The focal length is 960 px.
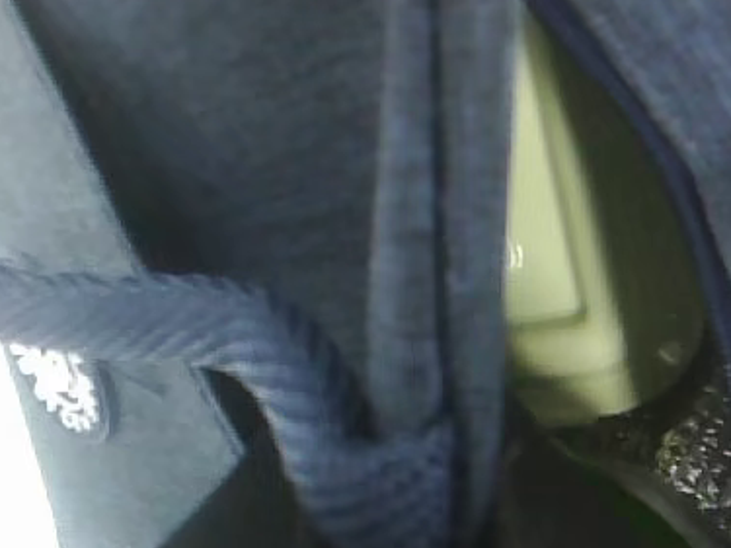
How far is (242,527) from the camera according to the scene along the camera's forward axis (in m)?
0.082

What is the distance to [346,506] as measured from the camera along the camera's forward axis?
3.33 inches

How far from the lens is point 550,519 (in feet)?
0.272

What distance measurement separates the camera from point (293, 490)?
0.087m
